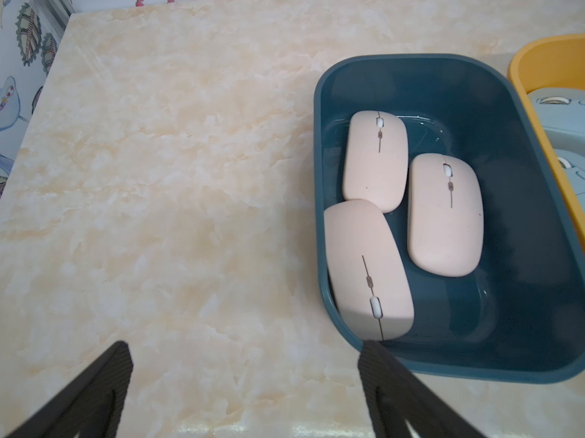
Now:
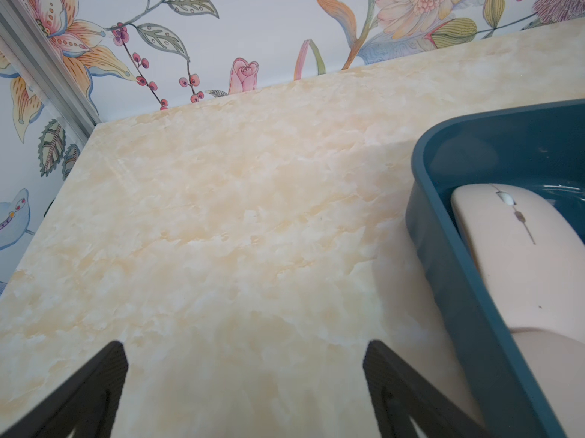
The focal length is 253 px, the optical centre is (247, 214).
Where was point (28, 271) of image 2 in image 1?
[31, 148]
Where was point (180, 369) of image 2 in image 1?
[154, 216]
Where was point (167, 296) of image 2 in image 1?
[145, 173]
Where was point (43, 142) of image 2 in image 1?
[20, 28]
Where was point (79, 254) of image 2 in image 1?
[73, 139]
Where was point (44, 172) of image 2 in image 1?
[26, 61]
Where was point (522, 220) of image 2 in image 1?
[380, 137]
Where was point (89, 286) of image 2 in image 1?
[84, 162]
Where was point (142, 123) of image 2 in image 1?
[118, 19]
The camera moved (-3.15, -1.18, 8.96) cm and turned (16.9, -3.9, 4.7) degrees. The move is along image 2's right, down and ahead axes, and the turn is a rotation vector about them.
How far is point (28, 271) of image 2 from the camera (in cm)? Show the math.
Same point in image 1: (31, 148)
Lens distortion: small
With the camera's turn undone = (31, 148) rotated by (-16.9, 3.9, -4.7) degrees = (62, 241)
Disparity in x = 62 - 28 = 34 px
Pixels from centre = 62 - 247 = -185 px
Depth = (focal length * move right - pixels from centre * move ahead) / disparity = (253 * (-3.15) - (-185) * 8.96) / 34 = (-796.95 - (-1657.6)) / 34 = 860.65 / 34 = 25.3 cm
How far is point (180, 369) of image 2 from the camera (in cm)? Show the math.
Same point in image 1: (154, 216)
Lens distortion: small, but non-square pixels can throw off triangulation
Estimated depth: about 17.5 cm
